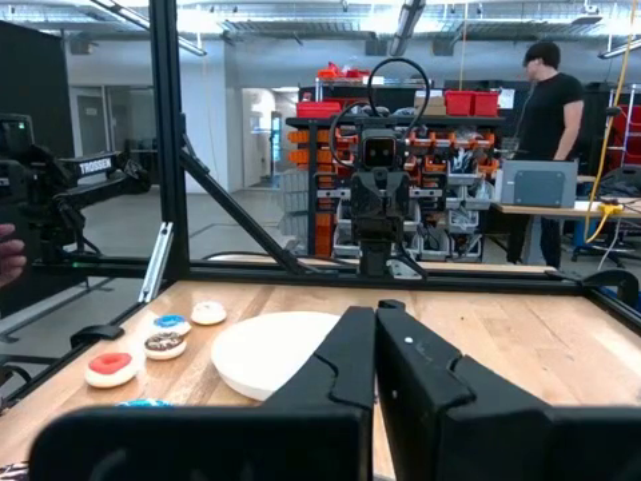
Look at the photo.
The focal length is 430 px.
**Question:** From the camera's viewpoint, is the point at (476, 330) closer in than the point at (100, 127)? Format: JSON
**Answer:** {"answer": true}

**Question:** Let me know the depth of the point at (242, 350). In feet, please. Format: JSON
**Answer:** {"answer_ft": 1.7}

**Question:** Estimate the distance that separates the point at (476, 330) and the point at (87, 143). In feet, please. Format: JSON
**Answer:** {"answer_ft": 16.7}

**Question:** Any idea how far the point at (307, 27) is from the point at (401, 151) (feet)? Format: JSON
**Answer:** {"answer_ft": 14.8}

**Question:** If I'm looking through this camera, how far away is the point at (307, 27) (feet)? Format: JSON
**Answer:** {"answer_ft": 15.0}

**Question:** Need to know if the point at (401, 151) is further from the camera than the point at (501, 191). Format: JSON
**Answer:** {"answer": false}

